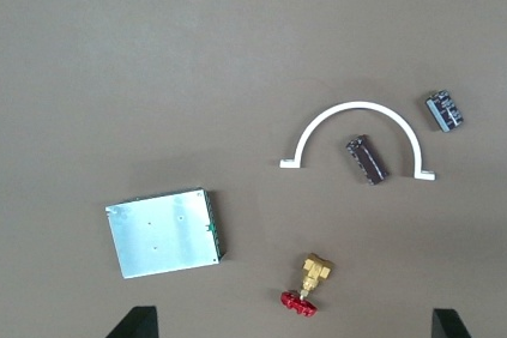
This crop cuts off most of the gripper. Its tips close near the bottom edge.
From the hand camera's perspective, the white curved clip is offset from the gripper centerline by 0.005 m up.
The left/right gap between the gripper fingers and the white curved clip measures 0.132 m right.
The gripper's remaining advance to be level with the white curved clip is 0.429 m.
